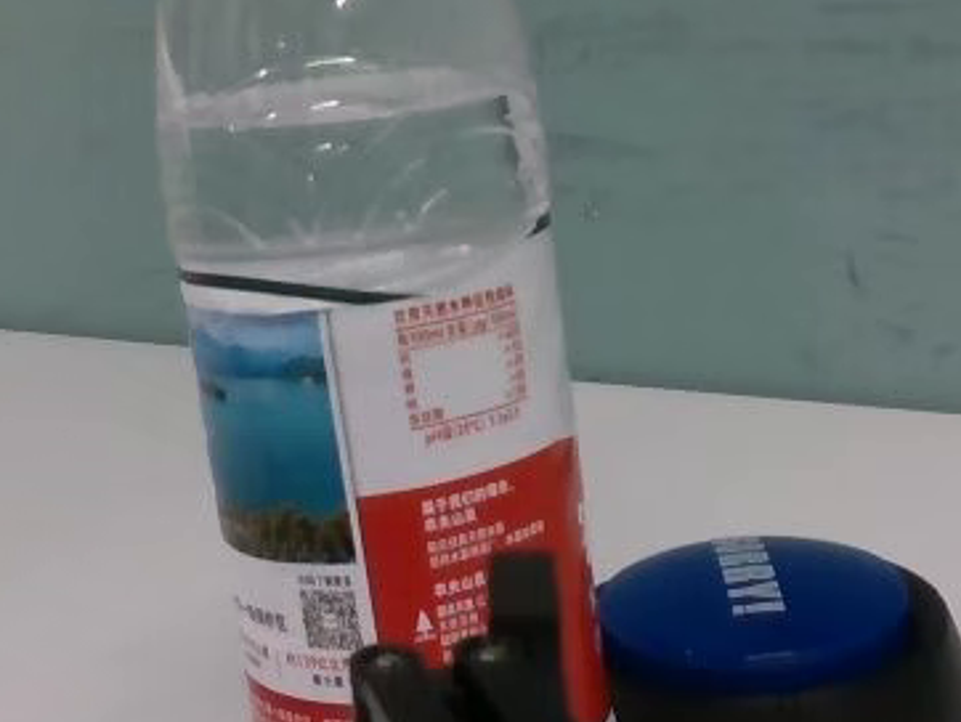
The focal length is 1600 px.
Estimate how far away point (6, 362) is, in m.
0.826
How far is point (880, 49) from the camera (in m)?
0.536
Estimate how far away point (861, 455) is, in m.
0.521
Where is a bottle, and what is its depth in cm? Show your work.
Pixel: (354, 144)
Edge pixels: (191, 338), (555, 297)
Apparent size = √((555 - 191)² + (338 - 297)²) = 366 px
Actual size ≈ 6.0 cm
Depth = focal length × actual size / apparent size = 1600 × 6.0 / 366 = 26.2 cm
